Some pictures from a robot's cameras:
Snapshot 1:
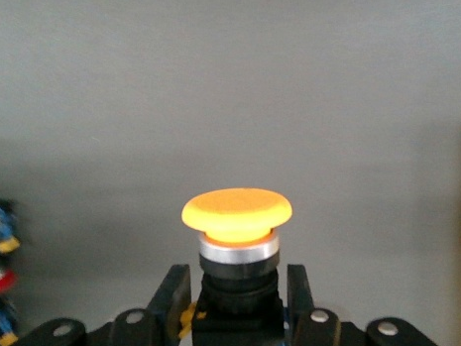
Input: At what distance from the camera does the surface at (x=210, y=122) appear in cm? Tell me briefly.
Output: The depth of the surface at (x=210, y=122) is 33.1 cm.
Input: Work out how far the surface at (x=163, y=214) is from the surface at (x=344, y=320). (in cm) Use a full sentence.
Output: distance from the surface at (x=163, y=214) to the surface at (x=344, y=320) is roughly 20.3 cm
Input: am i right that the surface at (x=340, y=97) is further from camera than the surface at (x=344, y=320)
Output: No.
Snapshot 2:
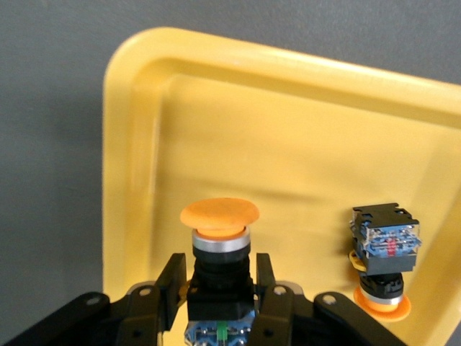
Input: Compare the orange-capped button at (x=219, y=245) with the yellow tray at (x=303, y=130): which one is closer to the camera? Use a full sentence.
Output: Of the orange-capped button at (x=219, y=245) and the yellow tray at (x=303, y=130), the shallower in depth is the orange-capped button.
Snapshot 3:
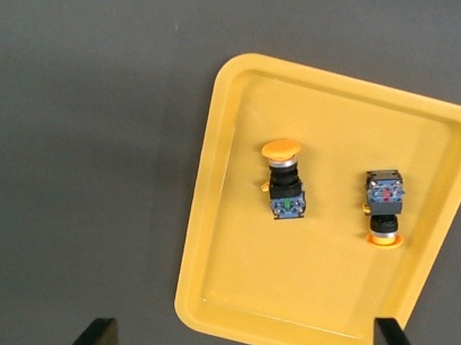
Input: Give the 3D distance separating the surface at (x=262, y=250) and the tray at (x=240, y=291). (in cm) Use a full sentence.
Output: Between the surface at (x=262, y=250) and the tray at (x=240, y=291), the distance is 6.4 cm.
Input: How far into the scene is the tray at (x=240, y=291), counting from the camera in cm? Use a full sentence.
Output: Looking through the camera, the tray at (x=240, y=291) is about 52.8 cm away.
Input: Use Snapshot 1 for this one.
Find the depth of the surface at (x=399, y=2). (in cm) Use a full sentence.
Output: The estimated depth of the surface at (x=399, y=2) from the camera is 29.3 cm.
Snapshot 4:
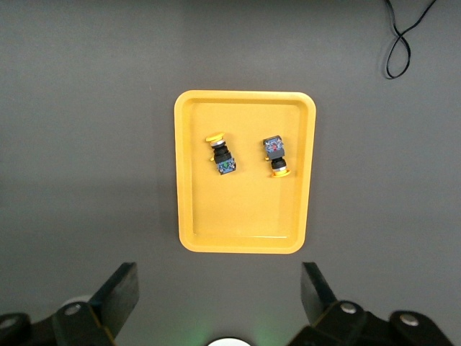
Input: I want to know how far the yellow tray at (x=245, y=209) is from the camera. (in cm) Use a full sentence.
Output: In this image, the depth of the yellow tray at (x=245, y=209) is roughly 59.9 cm.
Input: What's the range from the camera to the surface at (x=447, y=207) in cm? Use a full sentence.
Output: In camera coordinates, the surface at (x=447, y=207) has a depth of 58.6 cm.
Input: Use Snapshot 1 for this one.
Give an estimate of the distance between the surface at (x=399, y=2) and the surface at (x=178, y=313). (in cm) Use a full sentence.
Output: In the real scene, the surface at (x=399, y=2) and the surface at (x=178, y=313) are separated by 28.5 cm, point to point.
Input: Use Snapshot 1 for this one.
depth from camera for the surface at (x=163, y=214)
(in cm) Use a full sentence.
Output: Along the camera's viewing axis, the surface at (x=163, y=214) is 35.7 cm out.
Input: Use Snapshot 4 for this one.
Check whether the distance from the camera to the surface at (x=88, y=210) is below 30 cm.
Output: No.
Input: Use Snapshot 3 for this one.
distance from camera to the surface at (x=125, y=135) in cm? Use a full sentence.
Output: The surface at (x=125, y=135) has a depth from the camera of 48.3 cm.
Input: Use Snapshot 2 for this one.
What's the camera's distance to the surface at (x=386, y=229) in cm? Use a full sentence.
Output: Looking through the camera, the surface at (x=386, y=229) is about 18.2 cm away.
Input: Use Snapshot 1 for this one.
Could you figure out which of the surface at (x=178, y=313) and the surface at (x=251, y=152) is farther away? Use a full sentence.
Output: Seen from the camera, of the surface at (x=178, y=313) and the surface at (x=251, y=152) the further one is the surface at (x=251, y=152).
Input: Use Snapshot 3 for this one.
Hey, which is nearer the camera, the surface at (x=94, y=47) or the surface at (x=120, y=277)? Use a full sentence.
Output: Of the surface at (x=94, y=47) and the surface at (x=120, y=277), nearest the camera position is the surface at (x=94, y=47).
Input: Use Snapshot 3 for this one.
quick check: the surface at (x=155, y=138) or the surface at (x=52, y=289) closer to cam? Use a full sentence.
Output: In the depth comparison of the surface at (x=155, y=138) and the surface at (x=52, y=289), the closer one is the surface at (x=155, y=138).
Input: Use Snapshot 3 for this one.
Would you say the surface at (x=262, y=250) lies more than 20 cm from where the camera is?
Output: Yes.
